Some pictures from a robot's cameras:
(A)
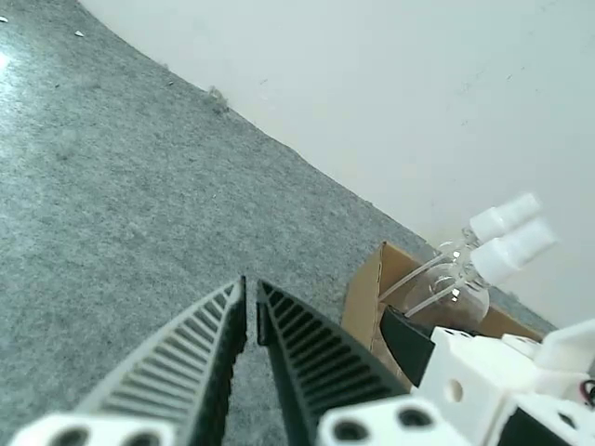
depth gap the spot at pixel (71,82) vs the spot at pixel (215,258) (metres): 0.057
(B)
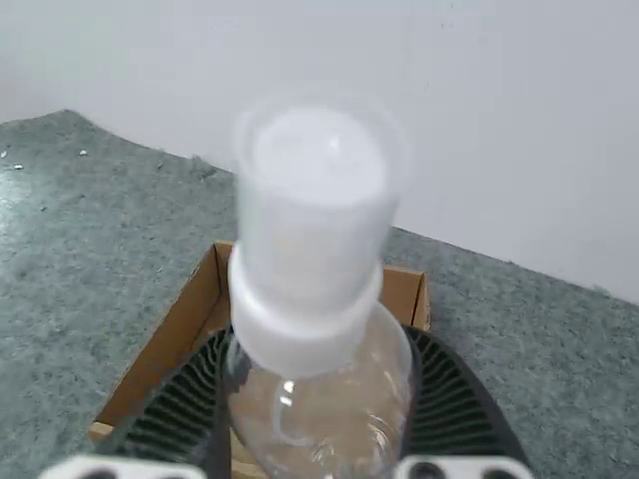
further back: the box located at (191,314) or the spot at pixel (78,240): spot at pixel (78,240)
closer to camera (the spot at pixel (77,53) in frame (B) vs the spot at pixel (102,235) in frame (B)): spot at pixel (102,235) in frame (B)
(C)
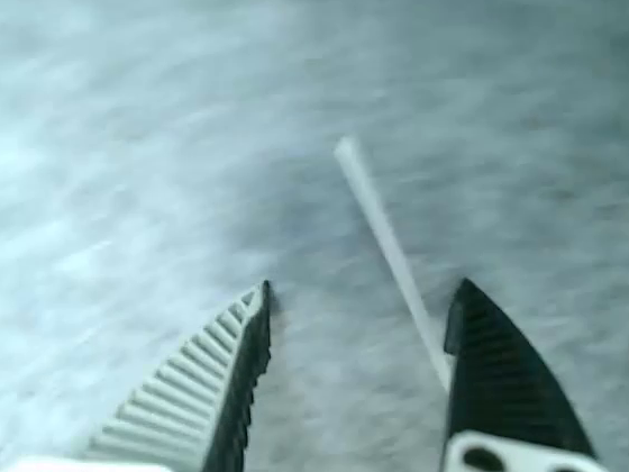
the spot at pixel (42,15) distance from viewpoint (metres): 0.084
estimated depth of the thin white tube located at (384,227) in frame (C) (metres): 0.109
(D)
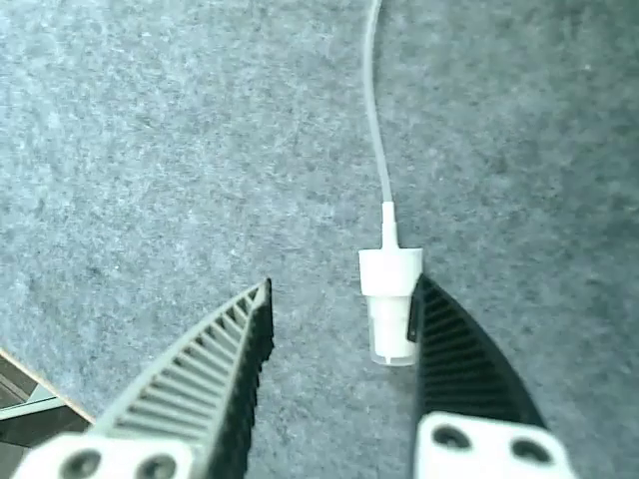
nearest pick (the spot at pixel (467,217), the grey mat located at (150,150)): spot at pixel (467,217)
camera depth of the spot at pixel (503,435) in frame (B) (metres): 0.082
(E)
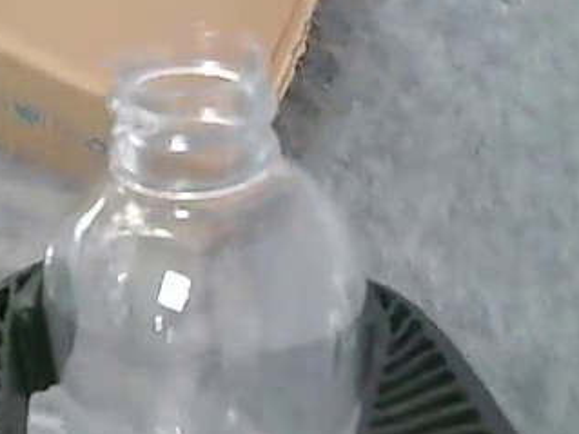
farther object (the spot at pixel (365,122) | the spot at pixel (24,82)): spot at pixel (365,122)
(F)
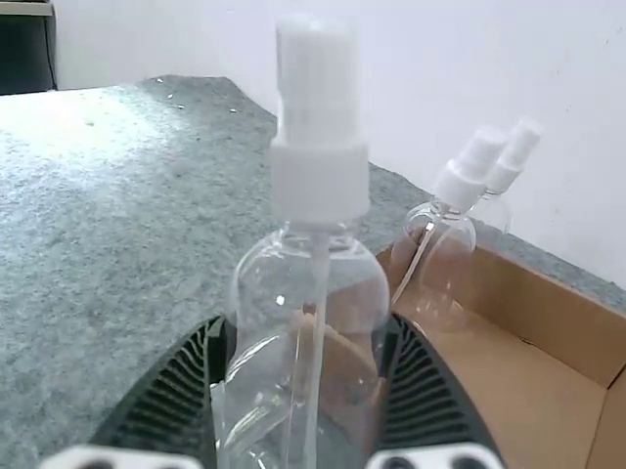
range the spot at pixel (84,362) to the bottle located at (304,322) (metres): 0.170
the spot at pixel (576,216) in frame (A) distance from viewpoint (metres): 0.430
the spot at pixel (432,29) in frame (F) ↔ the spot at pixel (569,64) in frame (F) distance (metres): 0.134
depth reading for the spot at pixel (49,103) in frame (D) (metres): 0.223
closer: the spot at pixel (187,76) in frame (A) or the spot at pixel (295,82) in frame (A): spot at pixel (187,76) in frame (A)
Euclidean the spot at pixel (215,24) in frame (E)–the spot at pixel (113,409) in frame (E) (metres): 0.223
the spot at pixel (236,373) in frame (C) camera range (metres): 0.098
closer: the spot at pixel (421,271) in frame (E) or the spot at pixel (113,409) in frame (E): spot at pixel (113,409) in frame (E)
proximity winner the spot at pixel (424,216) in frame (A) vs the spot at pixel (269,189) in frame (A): spot at pixel (269,189) in frame (A)
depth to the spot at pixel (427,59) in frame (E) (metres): 0.325
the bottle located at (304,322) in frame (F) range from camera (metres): 0.122
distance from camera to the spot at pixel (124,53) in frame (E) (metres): 0.300
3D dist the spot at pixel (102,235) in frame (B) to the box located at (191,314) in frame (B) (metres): 0.172
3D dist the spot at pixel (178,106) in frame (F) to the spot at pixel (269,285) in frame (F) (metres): 0.520
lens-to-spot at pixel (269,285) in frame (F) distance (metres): 0.124
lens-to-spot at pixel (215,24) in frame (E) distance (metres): 0.317
